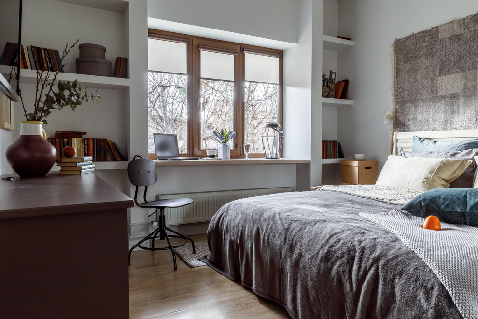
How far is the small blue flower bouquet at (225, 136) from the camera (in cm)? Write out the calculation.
Edge pixels: (212, 135), (235, 135)
True span: about 26.7 cm
Span in pixels = 235 - 212 = 23 px
Focal length: about 310 px
Distance from the camera = focal length * true span / span in pixels = 310 * 26.7 / 23 = 359.9 cm
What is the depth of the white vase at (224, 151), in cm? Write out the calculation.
Edge pixels: (223, 142), (223, 159)
True span: about 19.1 cm
Span in pixels = 159 - 142 = 17 px
Distance from the camera = focal length * true span / span in pixels = 310 * 19.1 / 17 = 348.3 cm
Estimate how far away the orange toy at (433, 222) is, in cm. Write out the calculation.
Edge pixels: (422, 225), (440, 225)
True span: about 8.6 cm
Span in pixels = 440 - 422 = 18 px
Distance from the camera = focal length * true span / span in pixels = 310 * 8.6 / 18 = 148.1 cm
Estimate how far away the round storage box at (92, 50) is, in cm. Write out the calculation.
Edge pixels: (78, 48), (106, 50)
True span: about 25.8 cm
Span in pixels = sqrt((106 - 78)^2 + (50 - 48)^2) = 28 px
Distance from the camera = focal length * true span / span in pixels = 310 * 25.8 / 28 = 285.6 cm
